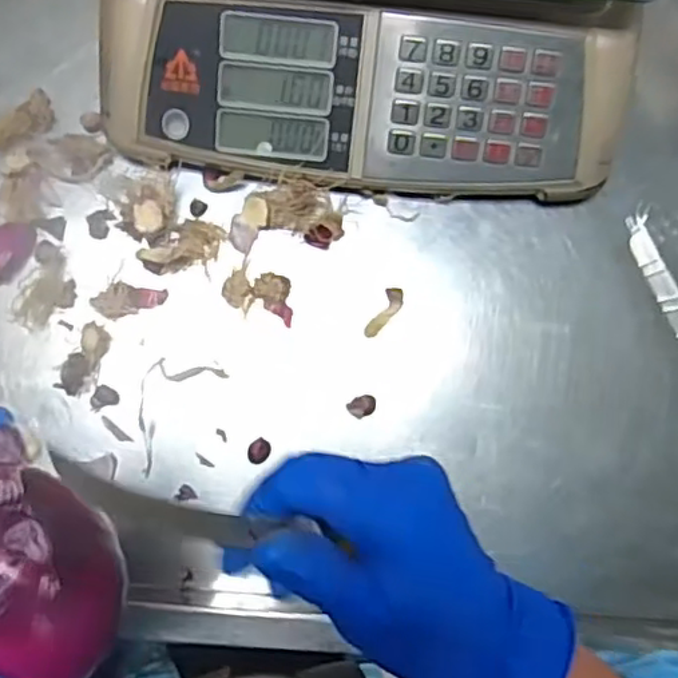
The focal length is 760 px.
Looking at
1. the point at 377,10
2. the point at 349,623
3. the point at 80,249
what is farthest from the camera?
the point at 80,249

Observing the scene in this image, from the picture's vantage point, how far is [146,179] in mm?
506

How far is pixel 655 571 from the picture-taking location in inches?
20.23

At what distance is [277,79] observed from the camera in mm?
482

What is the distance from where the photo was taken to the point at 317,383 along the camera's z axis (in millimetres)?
511

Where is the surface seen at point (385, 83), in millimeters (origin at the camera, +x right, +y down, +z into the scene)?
(30, -165, 479)

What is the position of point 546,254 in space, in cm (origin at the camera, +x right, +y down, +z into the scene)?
(14.3, -6.0, 52.5)

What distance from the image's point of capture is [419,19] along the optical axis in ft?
1.515

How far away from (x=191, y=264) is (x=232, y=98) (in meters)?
0.113

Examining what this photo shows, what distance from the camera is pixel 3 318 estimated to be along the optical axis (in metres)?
0.504

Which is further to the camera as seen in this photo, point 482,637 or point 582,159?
point 582,159

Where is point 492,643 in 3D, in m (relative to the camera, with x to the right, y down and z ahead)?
(0.060, 0.118, 0.307)

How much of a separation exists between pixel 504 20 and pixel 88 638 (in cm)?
40.6

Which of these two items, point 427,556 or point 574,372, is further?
point 574,372

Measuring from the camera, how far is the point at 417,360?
519 millimetres

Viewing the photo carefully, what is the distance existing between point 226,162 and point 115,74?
89mm

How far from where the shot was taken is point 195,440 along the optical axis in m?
0.506

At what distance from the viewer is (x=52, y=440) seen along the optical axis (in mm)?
501

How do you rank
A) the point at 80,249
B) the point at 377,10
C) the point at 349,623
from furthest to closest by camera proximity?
the point at 80,249, the point at 377,10, the point at 349,623

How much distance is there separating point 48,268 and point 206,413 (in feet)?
0.473

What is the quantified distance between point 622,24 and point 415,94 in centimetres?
13.9

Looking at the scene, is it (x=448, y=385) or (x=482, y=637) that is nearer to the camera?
(x=482, y=637)
